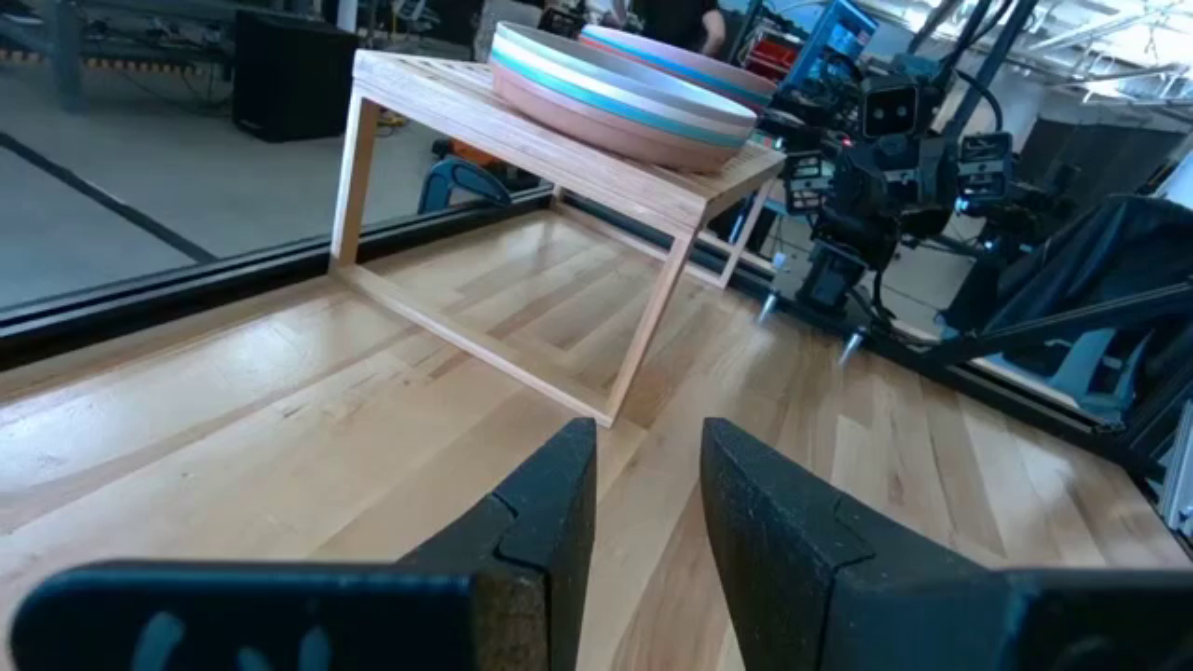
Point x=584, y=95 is 7.8 inches above the work surface.
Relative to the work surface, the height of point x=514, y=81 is 7.5 inches.
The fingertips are 6.9 inches off the work surface.
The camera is 9.3 inches above the work surface.
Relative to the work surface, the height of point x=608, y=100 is 7.8 inches.
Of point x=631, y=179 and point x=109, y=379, point x=631, y=179 is higher.
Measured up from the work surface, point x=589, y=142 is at 6.8 inches.
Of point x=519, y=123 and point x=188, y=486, point x=188, y=486 is lower.
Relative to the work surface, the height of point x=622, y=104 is 7.9 inches.
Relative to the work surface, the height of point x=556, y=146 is 6.4 inches.
